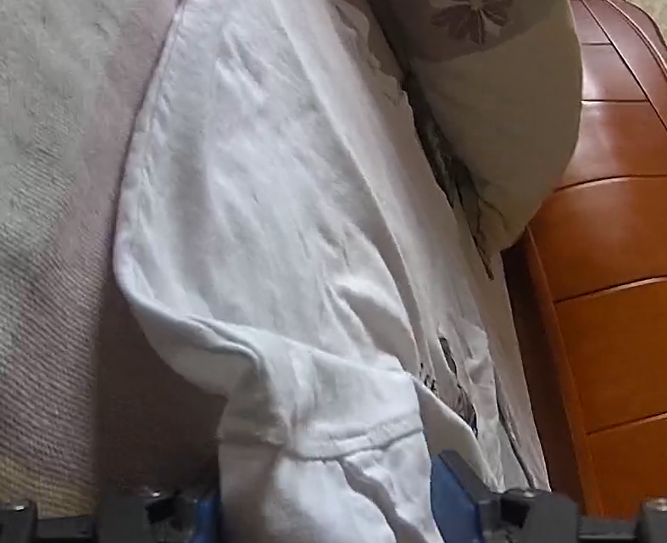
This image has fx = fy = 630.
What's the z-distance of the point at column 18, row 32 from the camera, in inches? 5.2
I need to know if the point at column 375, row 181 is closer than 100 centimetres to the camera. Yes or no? yes
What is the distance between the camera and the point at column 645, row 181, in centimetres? 121.5
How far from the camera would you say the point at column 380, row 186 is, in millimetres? 429
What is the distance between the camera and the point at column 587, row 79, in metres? 1.443
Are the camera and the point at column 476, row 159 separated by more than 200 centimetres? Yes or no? no
